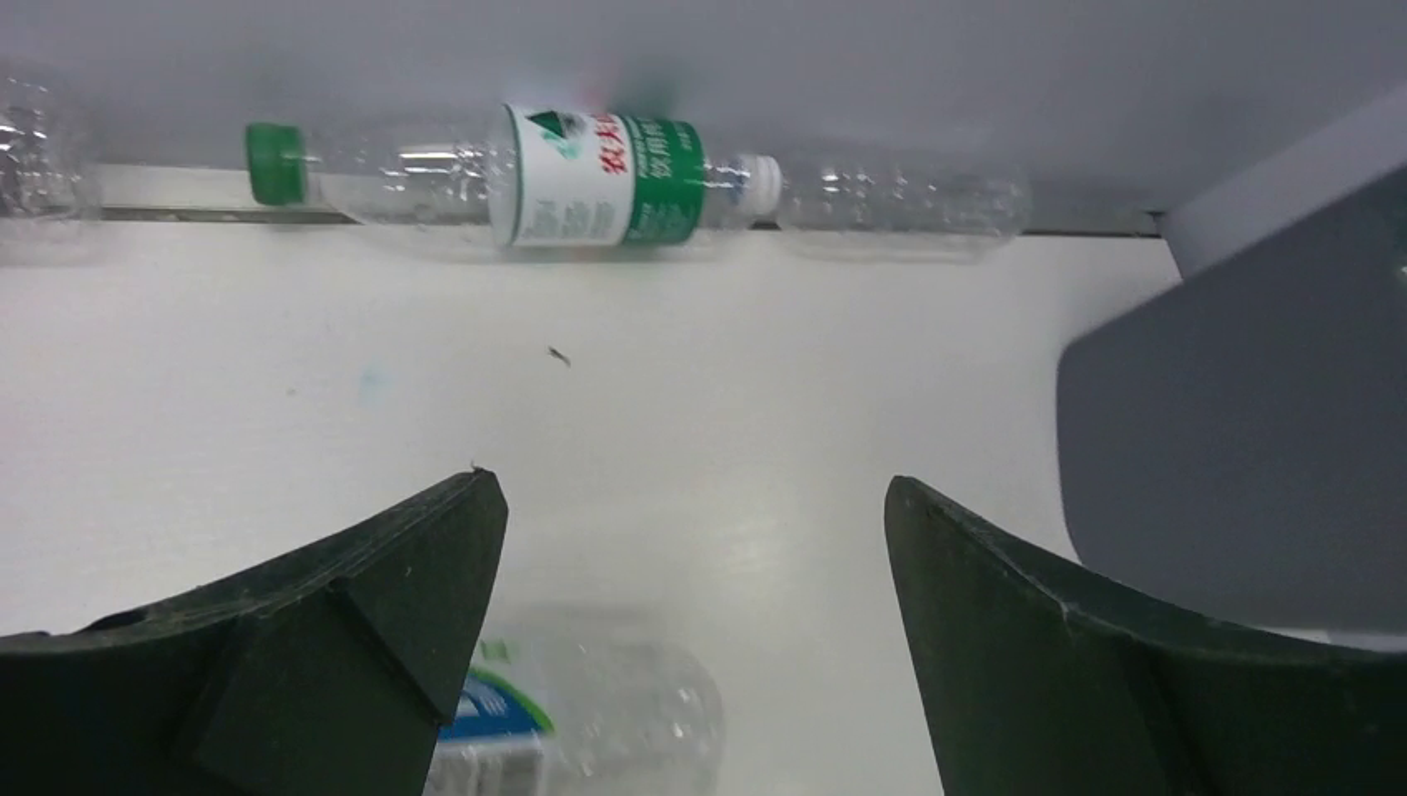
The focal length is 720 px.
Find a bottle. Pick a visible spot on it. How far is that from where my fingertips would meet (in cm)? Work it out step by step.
Where the fingertips would meet: pixel (690, 486), depth ~ 14.9 cm
Bottle: pixel (45, 141), depth ~ 25.1 cm
Ahead = object depth - fingertip depth = 25.1 - 14.9 = 10.2 cm
Right of the fingertips ~ -23.0 cm
Down from the fingertips ~ -11.0 cm
Distance = sqrt(ahead**2 + right**2 + down**2) = sqrt(10.2**2 + (-23.0)**2 + (-11.0)**2) = 27.5 cm
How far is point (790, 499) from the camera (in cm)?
38.6
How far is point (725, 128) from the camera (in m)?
0.385
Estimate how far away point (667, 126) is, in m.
0.351
